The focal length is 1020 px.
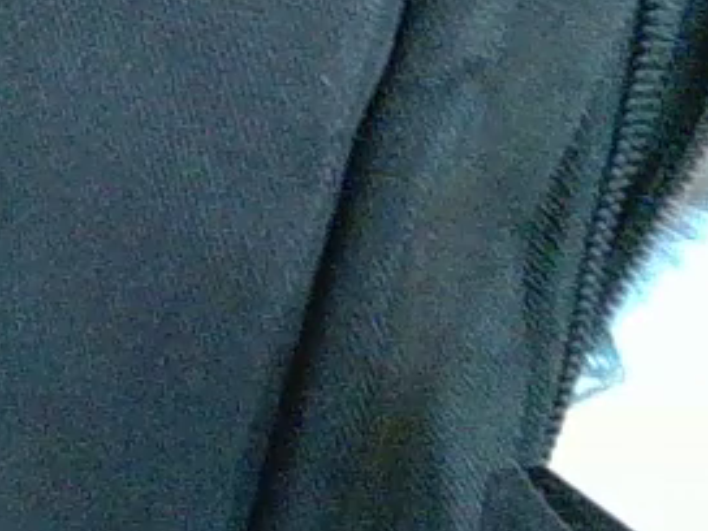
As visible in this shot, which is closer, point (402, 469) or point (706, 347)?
point (402, 469)

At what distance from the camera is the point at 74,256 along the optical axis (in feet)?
0.346

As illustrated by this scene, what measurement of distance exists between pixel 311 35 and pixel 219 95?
0.036ft

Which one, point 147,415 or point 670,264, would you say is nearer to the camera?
point 147,415

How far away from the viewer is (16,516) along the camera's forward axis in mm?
112

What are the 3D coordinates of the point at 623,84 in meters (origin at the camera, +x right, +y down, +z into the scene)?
(0.028, -0.019, 0.112)

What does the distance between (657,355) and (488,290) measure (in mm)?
65

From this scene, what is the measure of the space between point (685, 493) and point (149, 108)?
11.2 centimetres

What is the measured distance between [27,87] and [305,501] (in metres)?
0.052

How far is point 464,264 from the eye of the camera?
0.105 metres

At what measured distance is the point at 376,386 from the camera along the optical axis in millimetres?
105

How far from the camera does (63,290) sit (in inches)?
4.19

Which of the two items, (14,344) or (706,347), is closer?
(14,344)

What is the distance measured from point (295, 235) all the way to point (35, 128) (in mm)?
30

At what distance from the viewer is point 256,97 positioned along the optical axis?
0.323 feet

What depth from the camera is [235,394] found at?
0.106m

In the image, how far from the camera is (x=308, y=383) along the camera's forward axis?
0.346 feet

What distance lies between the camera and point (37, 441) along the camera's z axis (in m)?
0.110

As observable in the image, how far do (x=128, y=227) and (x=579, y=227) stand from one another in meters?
0.047

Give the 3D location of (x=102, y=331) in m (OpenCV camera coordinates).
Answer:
(-0.027, 0.007, 0.107)

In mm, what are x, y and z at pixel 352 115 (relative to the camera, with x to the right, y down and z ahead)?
(0, -14, 98)
